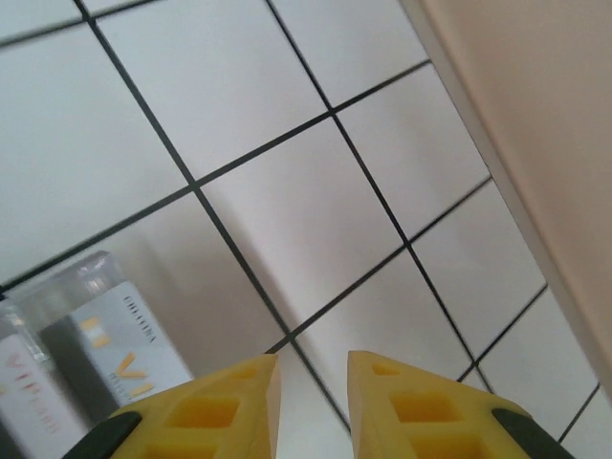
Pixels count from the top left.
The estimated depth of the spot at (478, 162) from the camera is 287 millimetres.
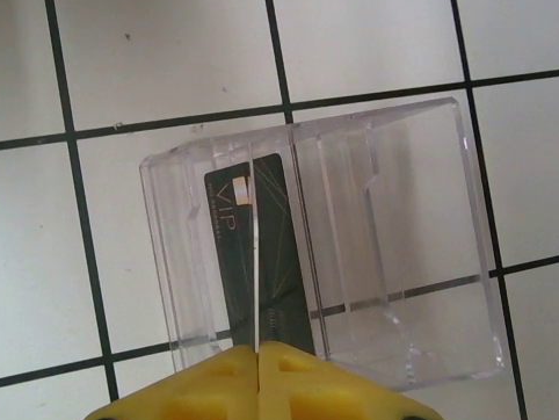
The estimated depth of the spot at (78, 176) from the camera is 195 millimetres.
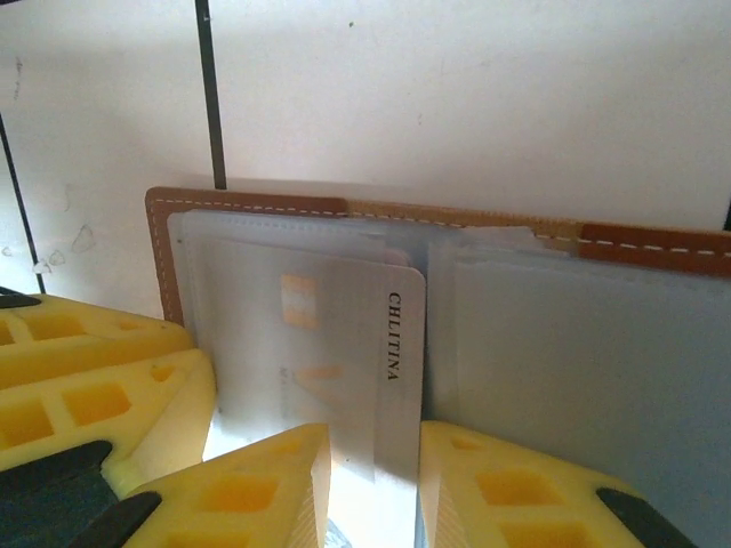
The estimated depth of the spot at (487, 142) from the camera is 75 millimetres.
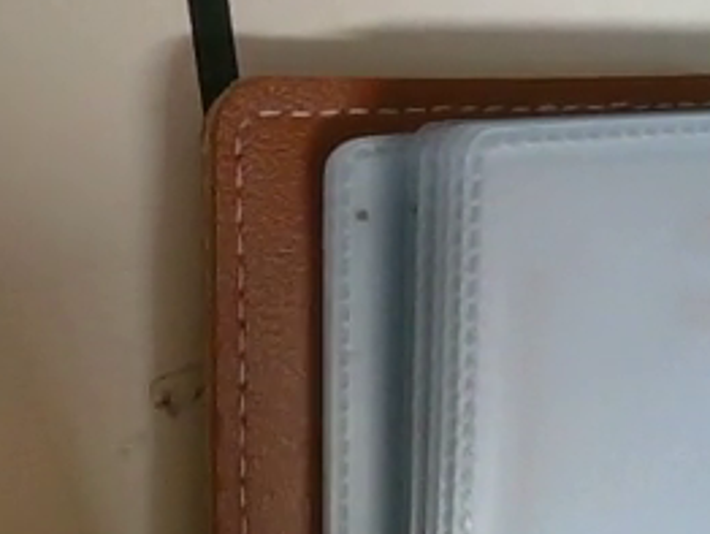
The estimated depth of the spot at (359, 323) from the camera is 97 millimetres.
